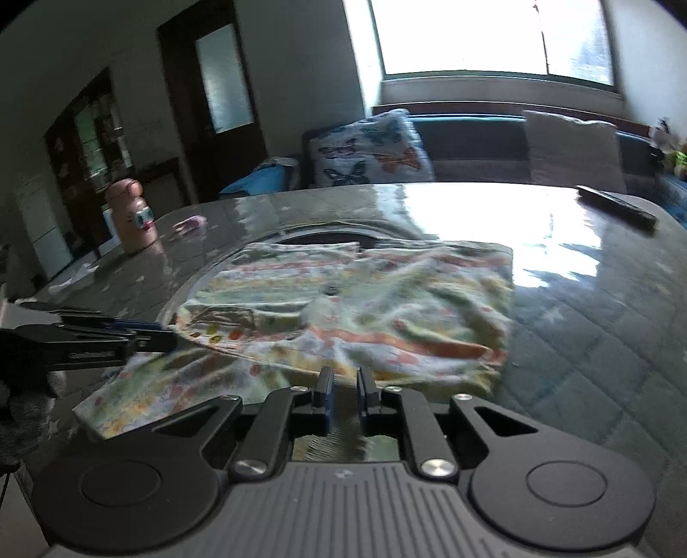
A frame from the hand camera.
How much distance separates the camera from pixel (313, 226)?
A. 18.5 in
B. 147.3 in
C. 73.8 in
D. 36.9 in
A
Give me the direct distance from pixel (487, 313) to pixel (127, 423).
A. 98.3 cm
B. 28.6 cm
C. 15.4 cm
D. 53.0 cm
B
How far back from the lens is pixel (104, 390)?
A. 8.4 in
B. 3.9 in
A
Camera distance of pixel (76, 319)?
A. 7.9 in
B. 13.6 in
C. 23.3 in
A
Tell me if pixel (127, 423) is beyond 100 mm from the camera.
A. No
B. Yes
B
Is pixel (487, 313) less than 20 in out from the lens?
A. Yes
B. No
A
